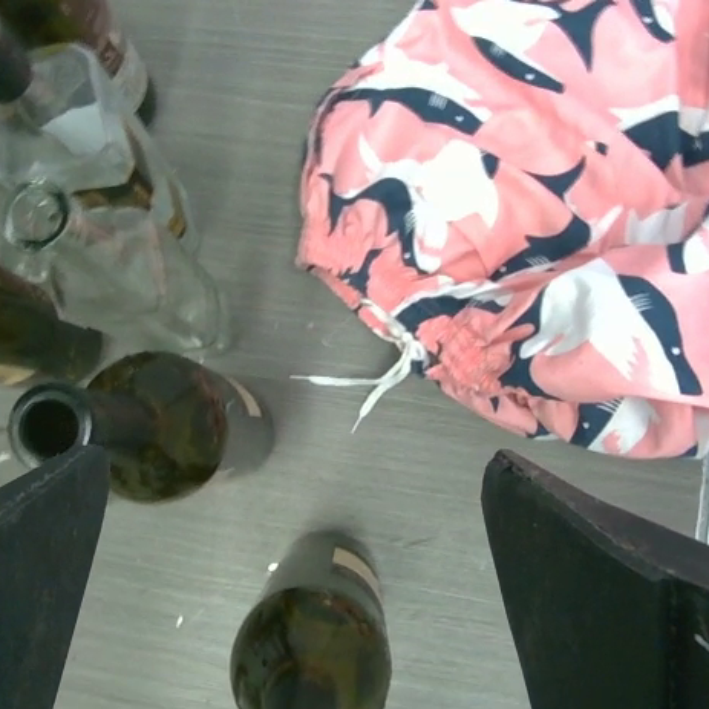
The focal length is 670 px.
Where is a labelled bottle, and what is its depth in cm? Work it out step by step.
Location: (178, 420)
Edges: (118, 361), (163, 499)
Apparent size = sqrt((163 - 118)^2 + (499 - 361)^2) = 145 px
Real size: about 6.7 cm
Depth = focal length * real size / apparent size = 670 * 6.7 / 145 = 31.0 cm
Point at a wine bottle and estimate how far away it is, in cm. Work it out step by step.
Location: (308, 657)
Edges: (238, 633), (385, 633)
Apparent size = 385 - 238 = 147 px
Real size: about 6.7 cm
Depth = focal length * real size / apparent size = 670 * 6.7 / 147 = 30.5 cm
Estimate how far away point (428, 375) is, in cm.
46.9
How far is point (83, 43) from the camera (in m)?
0.404
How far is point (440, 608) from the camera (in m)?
0.477
